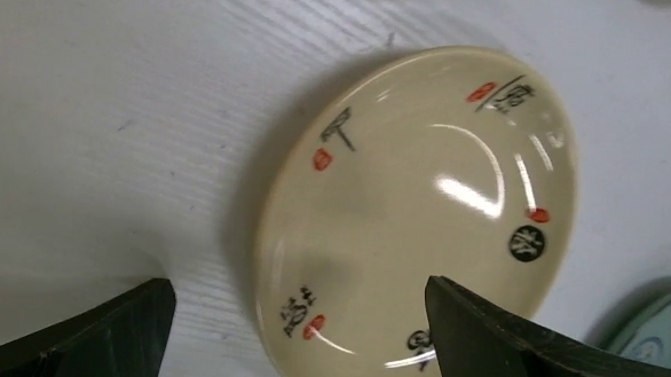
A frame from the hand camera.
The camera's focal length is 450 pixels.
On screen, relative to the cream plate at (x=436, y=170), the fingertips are lower.
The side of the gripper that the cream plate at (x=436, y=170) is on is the right.
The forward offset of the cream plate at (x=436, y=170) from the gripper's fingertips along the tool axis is 2.1 in.
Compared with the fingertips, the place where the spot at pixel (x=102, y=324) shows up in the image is lower.
